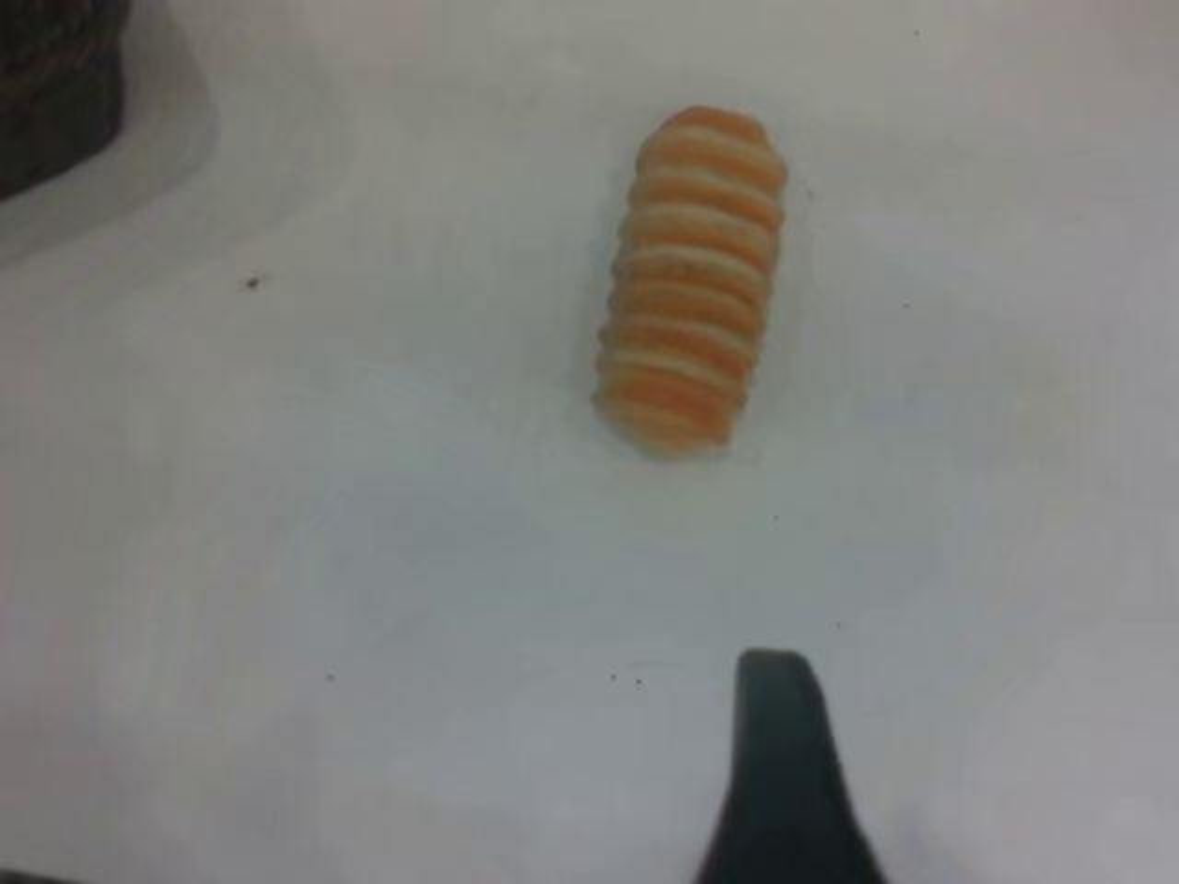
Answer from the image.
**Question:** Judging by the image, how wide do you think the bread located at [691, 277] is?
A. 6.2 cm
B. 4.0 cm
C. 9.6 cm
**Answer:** A.

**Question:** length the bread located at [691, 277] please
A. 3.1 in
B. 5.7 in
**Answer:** B.

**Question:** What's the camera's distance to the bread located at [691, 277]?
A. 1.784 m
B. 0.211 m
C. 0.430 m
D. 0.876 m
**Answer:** C.

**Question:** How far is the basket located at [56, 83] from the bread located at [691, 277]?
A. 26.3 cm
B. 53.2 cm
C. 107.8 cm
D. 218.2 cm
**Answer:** A.

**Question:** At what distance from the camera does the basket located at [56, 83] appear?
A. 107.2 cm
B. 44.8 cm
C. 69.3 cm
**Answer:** B.

